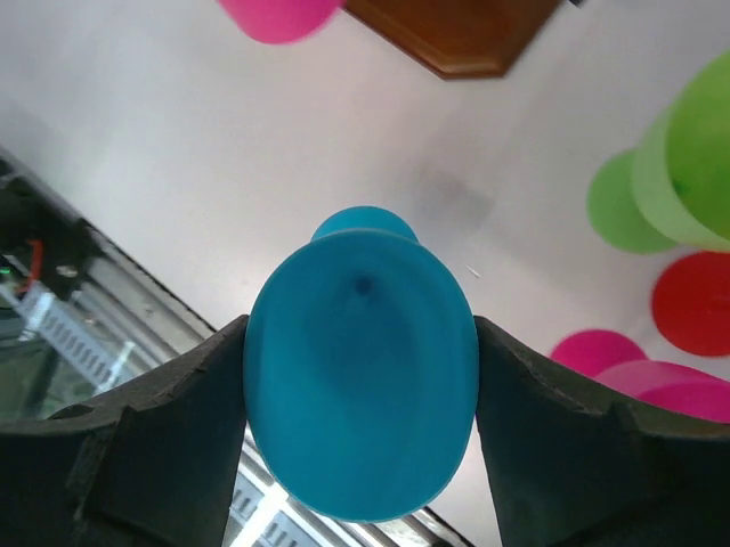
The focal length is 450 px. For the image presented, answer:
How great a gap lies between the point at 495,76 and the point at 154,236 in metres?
0.336

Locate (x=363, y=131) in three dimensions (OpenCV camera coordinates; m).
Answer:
(-0.005, -0.119, 0.372)

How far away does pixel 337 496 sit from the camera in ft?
0.392

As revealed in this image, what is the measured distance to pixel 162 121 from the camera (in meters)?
0.422

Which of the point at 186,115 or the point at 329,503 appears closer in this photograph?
the point at 329,503

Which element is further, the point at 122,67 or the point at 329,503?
the point at 122,67

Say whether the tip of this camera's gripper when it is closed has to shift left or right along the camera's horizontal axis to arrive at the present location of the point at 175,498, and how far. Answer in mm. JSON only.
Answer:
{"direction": "left", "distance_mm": 33}

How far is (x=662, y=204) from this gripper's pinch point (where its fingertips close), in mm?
138

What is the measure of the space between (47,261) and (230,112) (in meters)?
0.246

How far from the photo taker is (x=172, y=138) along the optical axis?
0.419 meters

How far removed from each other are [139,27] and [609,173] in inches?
17.44

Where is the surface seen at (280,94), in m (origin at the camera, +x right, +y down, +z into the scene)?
(-0.078, -0.158, 0.390)

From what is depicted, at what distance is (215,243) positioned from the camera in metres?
0.409

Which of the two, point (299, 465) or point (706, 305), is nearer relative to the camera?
point (299, 465)

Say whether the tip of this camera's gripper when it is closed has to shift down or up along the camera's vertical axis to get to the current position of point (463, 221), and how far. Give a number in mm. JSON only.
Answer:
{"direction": "up", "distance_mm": 58}

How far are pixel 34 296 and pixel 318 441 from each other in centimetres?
48.4

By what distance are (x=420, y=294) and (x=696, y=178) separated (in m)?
0.232

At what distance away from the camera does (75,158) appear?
0.449 meters

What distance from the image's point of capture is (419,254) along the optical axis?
0.399ft

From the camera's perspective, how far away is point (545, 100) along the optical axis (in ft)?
1.102

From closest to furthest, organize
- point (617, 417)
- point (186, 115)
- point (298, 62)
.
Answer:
1. point (617, 417)
2. point (298, 62)
3. point (186, 115)

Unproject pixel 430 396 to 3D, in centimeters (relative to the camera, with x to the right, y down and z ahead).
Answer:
(1.7, 3.4, 12.2)

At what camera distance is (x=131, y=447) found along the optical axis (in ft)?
0.212

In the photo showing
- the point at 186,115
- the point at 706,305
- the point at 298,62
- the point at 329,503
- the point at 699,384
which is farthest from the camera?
the point at 186,115

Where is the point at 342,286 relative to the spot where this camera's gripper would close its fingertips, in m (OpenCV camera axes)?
(-0.005, -0.013, -0.026)

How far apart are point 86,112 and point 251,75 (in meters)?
0.187

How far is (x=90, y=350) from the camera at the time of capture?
0.449m
